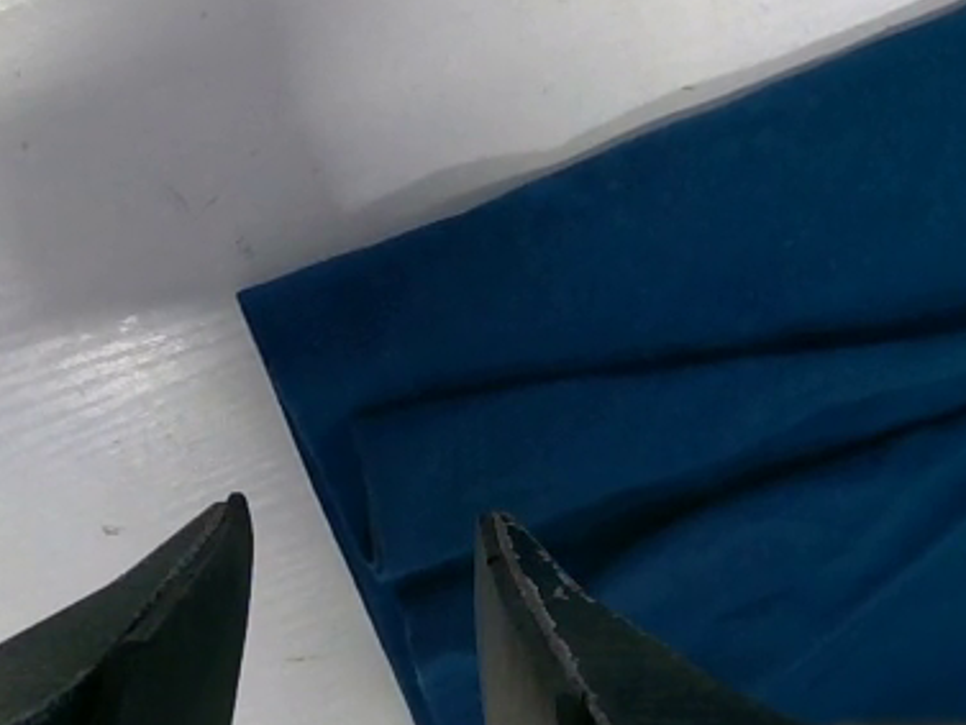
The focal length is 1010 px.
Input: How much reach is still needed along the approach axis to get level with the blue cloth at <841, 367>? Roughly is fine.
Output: Something like 7 cm.
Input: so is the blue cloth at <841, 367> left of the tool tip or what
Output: no
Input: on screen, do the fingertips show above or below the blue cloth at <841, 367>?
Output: In the image, the fingertips are below the blue cloth at <841, 367>.
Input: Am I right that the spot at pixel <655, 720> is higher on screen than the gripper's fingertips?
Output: No.
